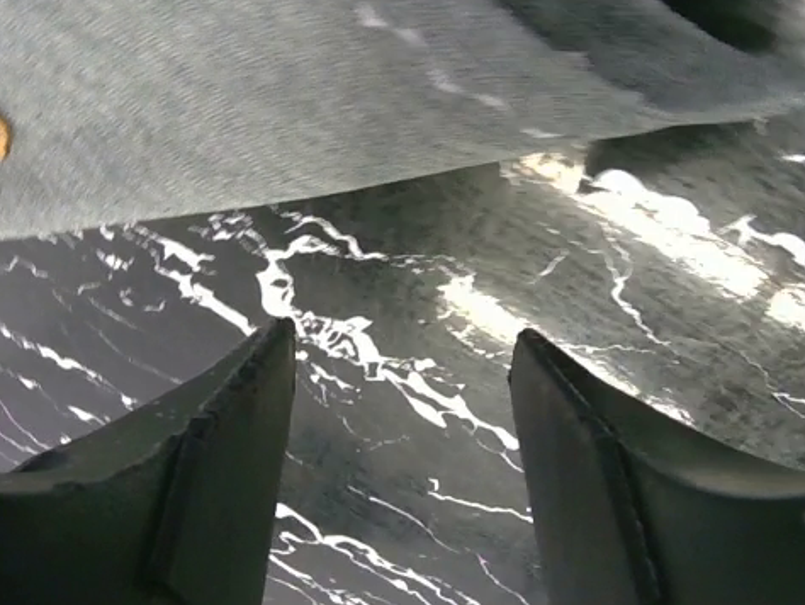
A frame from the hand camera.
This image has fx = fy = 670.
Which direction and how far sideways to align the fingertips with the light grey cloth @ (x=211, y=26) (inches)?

Something like 2.0 inches left.

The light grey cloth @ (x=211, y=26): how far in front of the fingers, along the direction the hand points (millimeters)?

85 millimeters from the fingertips.

